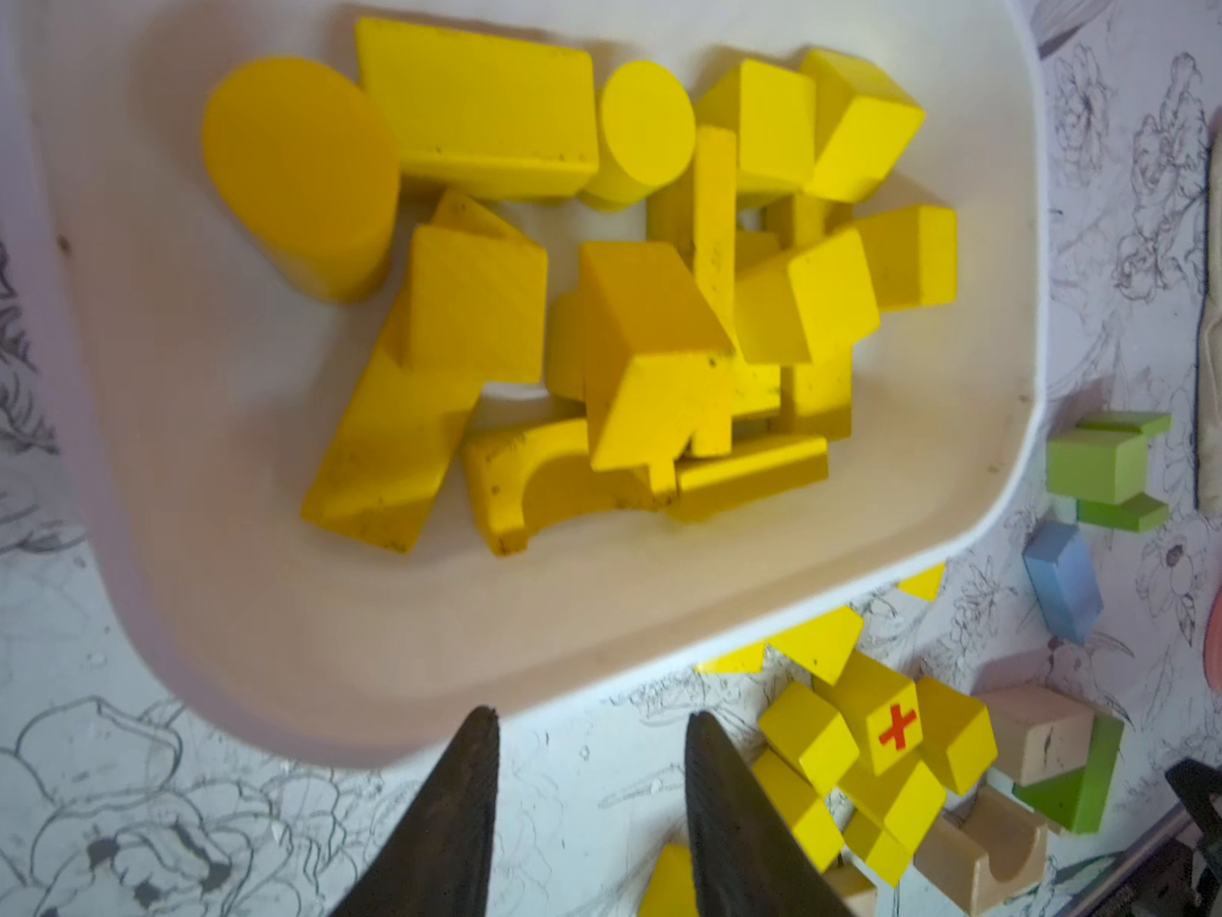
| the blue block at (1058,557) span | 0.07 m |
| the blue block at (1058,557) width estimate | 0.03 m |
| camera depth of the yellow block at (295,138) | 0.09 m |
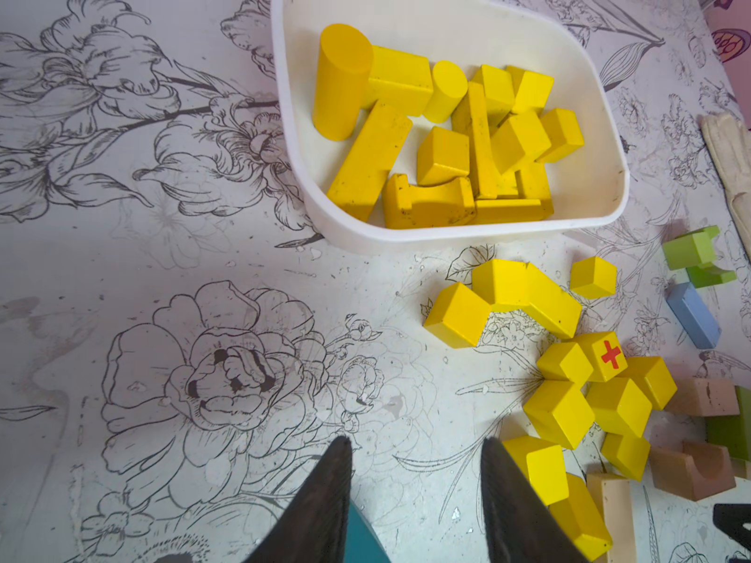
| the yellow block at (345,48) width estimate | 0.03 m |
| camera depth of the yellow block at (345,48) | 0.17 m |
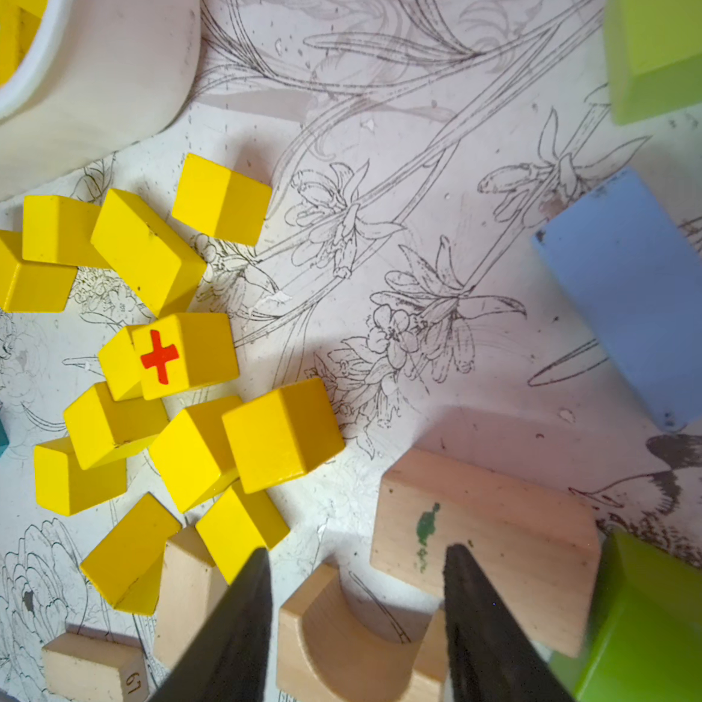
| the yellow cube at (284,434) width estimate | 0.04 m |
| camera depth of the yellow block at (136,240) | 0.19 m |
